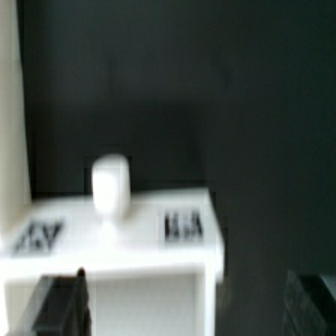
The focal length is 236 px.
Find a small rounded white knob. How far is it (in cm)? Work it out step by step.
Pixel: (110, 188)
Edge pixels: (92, 186), (129, 186)
Size in pixels = 129 - 92 = 37 px
True size ~ 1.9 cm
Depth = focal length * true size / size in pixels = 236 * 1.9 / 37 = 12.1 cm
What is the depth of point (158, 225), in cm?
12.6
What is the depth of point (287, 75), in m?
0.14
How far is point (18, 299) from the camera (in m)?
0.14
